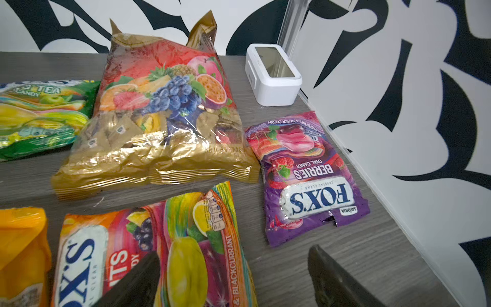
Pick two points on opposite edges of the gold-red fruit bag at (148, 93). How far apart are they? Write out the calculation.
True size ≈ 19.7 cm
Endpoints: (143, 35), (156, 184)
Size in the image = √((156 - 143)² + (184 - 35)²) = 150 px
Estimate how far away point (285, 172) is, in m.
0.186
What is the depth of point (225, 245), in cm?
15.2
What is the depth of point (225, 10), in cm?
37.5
